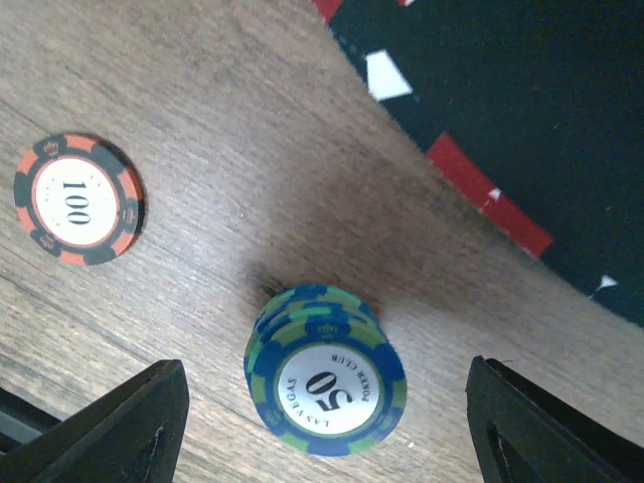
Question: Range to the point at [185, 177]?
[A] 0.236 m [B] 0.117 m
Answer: [B]

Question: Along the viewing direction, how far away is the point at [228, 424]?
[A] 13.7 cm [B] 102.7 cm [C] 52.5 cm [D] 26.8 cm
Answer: [A]

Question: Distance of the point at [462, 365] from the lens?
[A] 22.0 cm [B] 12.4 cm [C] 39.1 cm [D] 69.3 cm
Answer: [B]

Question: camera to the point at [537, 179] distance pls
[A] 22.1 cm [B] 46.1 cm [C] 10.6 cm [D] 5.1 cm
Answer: [C]

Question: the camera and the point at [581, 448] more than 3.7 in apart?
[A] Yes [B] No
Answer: [B]

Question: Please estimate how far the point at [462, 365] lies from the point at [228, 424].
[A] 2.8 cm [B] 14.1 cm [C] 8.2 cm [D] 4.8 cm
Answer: [C]

